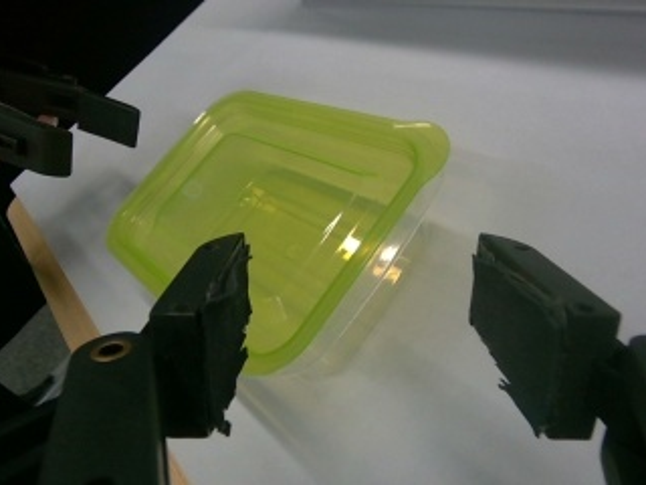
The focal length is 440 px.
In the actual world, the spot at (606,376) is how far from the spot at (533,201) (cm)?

Best guess: 13.2 centimeters.

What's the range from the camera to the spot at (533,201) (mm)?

Approximately 184 millimeters.

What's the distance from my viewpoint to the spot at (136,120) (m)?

Somewhere near 0.259 meters.

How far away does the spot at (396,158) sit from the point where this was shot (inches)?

Maybe 6.5 inches.

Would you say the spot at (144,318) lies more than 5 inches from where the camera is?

Yes

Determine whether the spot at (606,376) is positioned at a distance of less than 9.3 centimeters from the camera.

Yes

